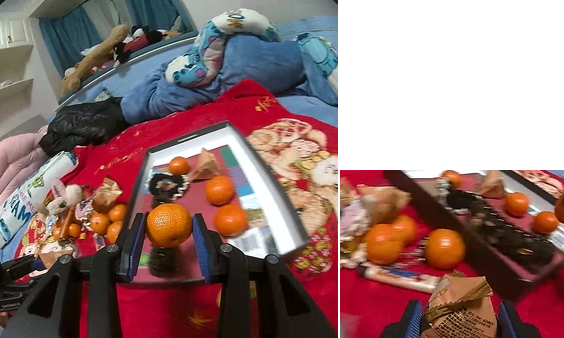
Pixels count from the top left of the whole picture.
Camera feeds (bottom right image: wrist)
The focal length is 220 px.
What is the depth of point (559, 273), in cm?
25.9
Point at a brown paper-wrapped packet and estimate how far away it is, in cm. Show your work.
Position in the image: (460, 313)
Edges: (426, 307), (495, 312)
Apparent size = sqrt((495 - 426)**2 + (312 - 307)**2) = 69 px
Real size ~ 3.5 cm
Distance from the camera = focal length * real size / apparent size = 220 * 3.5 / 69 = 11.2 cm
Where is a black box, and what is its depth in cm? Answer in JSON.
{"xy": [494, 259], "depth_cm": 20.1}
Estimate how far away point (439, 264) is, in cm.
21.4
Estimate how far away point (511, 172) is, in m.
0.40
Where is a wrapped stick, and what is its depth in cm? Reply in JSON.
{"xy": [398, 280], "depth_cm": 19.1}
